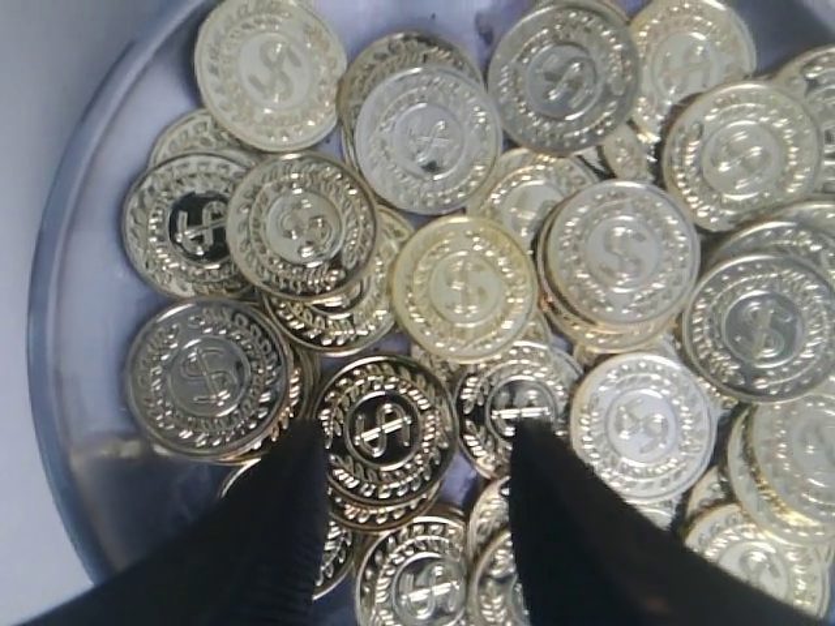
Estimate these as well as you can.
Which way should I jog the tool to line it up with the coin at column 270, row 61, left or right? With respect to the fingers, the coin at column 270, row 61 is located on the left.
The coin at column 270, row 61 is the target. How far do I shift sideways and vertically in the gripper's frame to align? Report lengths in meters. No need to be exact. To line the gripper up with the coin at column 270, row 61 in its own frame, it should move 0.03 meters left and 0.07 meters up.
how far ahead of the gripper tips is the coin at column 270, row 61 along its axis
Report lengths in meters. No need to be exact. Counting only the direction the gripper points, the coin at column 270, row 61 is ahead of the jaw tips by 0.05 meters.
